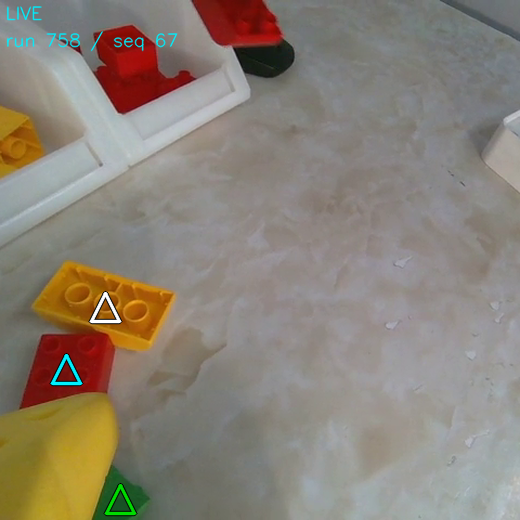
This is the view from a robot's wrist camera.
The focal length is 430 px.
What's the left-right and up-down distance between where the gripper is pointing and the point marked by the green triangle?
You point straight at the point marked by the green triangle after moving 88 millimetres to the left and 97 millimetres down.
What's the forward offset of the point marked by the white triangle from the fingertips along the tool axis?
The remaining forward travel before the fingers are even with the point marked by the white triangle is 126 millimetres.
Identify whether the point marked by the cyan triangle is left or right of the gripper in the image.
In this image, the point marked by the cyan triangle sits on the gripper's left.
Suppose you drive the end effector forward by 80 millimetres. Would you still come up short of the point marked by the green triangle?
no
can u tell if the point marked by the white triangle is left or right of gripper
The point marked by the white triangle lies to the gripper's left.
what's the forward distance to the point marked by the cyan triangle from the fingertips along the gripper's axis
Measured along the approach axis, the fingertips are short of the point marked by the cyan triangle by 90 millimetres.
